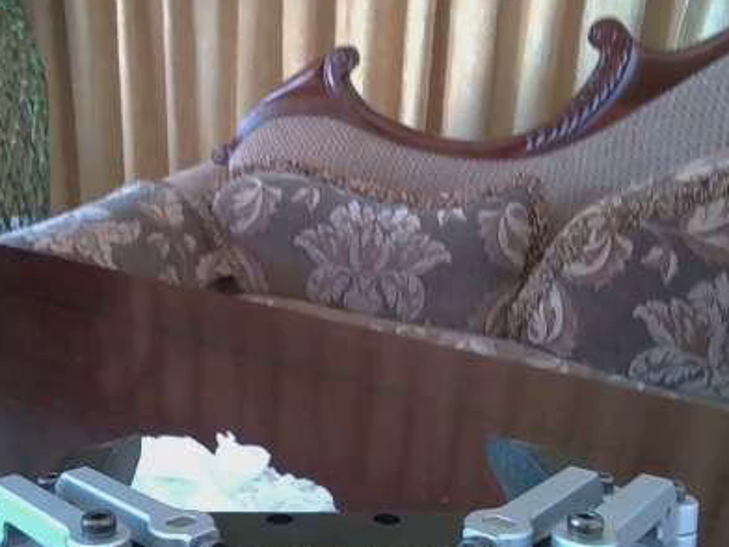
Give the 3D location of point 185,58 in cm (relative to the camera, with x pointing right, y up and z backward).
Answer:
(-60.7, 72.8, -241.7)

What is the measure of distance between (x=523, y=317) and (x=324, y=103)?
27.58 inches

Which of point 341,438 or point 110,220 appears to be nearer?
point 341,438

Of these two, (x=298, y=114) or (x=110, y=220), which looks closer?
(x=110, y=220)

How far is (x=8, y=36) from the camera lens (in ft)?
6.148

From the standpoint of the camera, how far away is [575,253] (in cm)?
132.9

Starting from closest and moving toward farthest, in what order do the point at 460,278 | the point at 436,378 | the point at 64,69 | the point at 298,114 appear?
the point at 436,378 < the point at 460,278 < the point at 298,114 < the point at 64,69

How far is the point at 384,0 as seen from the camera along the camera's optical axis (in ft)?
7.000

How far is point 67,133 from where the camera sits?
106.75 inches

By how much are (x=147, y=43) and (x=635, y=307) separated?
190.4cm

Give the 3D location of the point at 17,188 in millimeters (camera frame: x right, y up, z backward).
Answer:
(-1028, 253, -2060)

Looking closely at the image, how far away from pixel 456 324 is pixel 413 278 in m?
0.122

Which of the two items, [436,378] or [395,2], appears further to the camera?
[395,2]

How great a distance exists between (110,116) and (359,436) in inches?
97.99

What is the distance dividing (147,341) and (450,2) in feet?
6.052

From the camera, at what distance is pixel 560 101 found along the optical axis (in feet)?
6.730

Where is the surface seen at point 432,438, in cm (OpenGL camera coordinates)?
(3.5, -8.6, -38.6)

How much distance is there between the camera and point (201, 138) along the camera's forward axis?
2511 mm

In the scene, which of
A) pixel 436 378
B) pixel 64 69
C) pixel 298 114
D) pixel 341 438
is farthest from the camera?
pixel 64 69

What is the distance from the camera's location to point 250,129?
1809mm

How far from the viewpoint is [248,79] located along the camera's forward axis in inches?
94.11

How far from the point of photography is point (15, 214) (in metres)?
2.101

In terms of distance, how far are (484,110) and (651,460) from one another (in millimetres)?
1838
